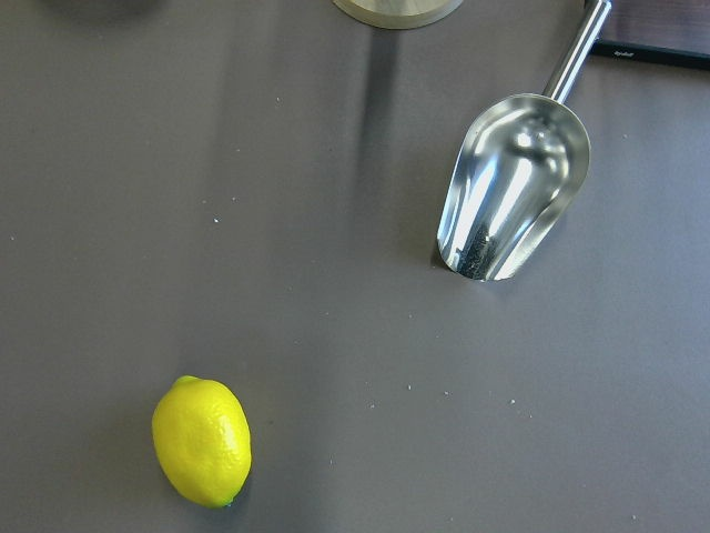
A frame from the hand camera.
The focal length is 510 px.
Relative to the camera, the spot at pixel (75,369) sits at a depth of 403 mm.
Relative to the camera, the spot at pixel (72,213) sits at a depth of 425 mm.
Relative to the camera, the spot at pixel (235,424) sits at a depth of 353 mm.
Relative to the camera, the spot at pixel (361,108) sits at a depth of 447 mm.
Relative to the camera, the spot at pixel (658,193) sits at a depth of 437 mm.
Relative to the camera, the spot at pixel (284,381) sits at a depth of 404 mm.
